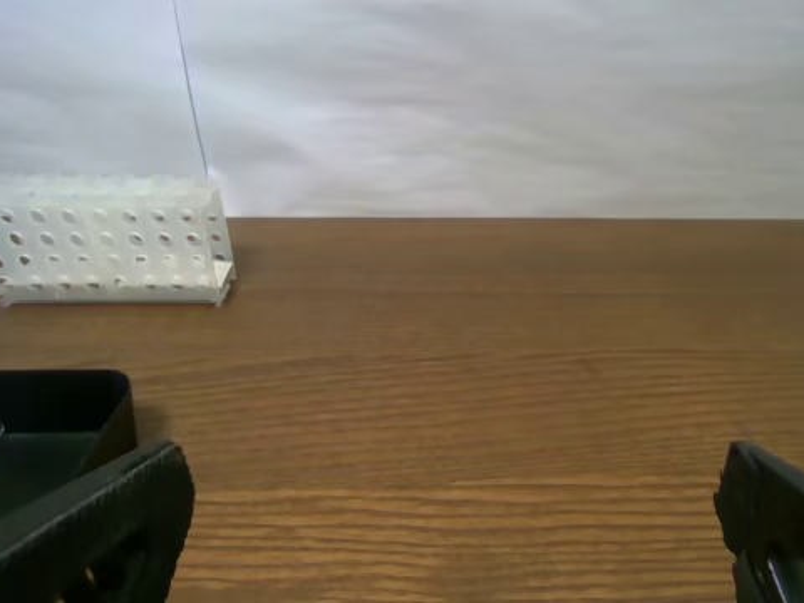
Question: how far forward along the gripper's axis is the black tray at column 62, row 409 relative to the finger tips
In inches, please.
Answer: 5.9 inches

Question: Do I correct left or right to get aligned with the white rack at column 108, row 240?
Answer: left

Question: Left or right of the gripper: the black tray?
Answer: left

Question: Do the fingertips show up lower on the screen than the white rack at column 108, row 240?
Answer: yes

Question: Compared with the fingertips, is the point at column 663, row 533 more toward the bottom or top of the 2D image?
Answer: bottom

